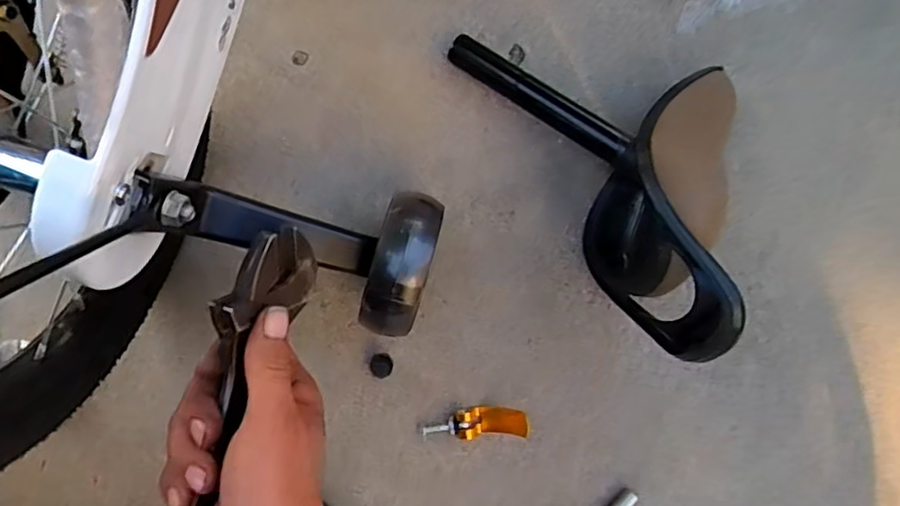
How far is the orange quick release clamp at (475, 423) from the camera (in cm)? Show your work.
Edge pixels: (420, 428), (529, 422)
Real span ≈ 8.6 cm
Apparent span = √((529 - 420)² + (428 - 422)²) = 109 px
Focal length ≈ 600 px
Distance = focal length · real span / apparent span = 600 · 8.6 / 109 = 47.3 cm
